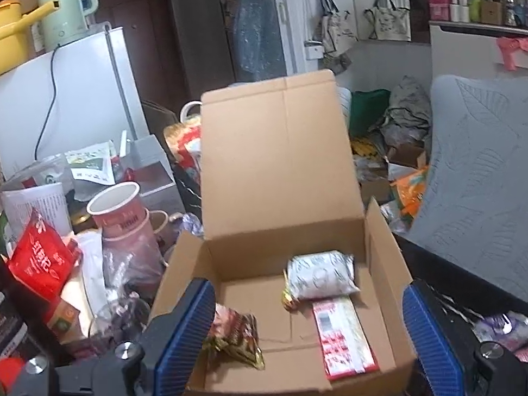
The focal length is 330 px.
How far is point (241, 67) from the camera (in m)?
2.145
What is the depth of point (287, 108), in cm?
50.9
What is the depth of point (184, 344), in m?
0.084
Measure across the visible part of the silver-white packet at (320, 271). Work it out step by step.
Real span ≈ 6.4 cm
Edge pixels: (318, 253), (324, 299)
Span in pixels = √((324 − 318)² + (299 − 253)²) = 46 px
